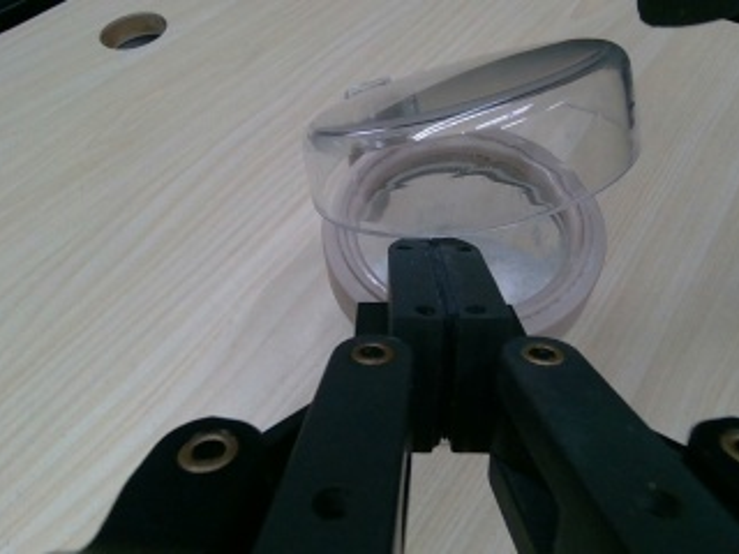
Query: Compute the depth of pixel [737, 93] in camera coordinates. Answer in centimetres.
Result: From the lens, pixel [737, 93] is about 30.0cm away.
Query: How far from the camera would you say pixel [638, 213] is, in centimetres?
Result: Pixel [638, 213] lies at roughly 25.4cm from the camera.
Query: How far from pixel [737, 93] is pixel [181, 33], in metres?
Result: A string stretched from pixel [181, 33] to pixel [737, 93] would measure 0.384m.
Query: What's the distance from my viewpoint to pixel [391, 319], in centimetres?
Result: Pixel [391, 319] lies at roughly 8.5cm from the camera.
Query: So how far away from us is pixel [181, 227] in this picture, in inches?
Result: The depth of pixel [181, 227] is 10.7in.
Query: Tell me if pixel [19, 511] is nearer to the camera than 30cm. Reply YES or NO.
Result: YES
